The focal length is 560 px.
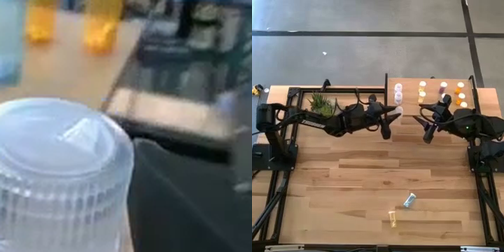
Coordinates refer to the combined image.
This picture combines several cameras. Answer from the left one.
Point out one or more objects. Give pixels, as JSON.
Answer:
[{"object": "clear medicine bottle", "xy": [40, 247]}]

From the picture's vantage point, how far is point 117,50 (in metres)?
0.39

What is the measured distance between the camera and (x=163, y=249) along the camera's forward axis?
9.1 cm

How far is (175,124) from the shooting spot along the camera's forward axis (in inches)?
23.41

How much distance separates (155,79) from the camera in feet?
8.22

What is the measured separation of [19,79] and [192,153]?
0.26 metres

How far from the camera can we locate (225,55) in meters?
2.52

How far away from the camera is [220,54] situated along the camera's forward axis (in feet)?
8.28

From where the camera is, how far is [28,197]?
99 millimetres

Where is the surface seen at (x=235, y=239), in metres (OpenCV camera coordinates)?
(0.013, 0.014, 0.073)

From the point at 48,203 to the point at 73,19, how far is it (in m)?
0.34

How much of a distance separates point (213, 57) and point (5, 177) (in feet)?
8.08

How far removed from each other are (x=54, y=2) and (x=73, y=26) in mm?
49

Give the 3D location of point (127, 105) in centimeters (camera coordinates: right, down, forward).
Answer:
(-0.1, -2.3, 61.6)

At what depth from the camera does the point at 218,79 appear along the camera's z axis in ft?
8.38
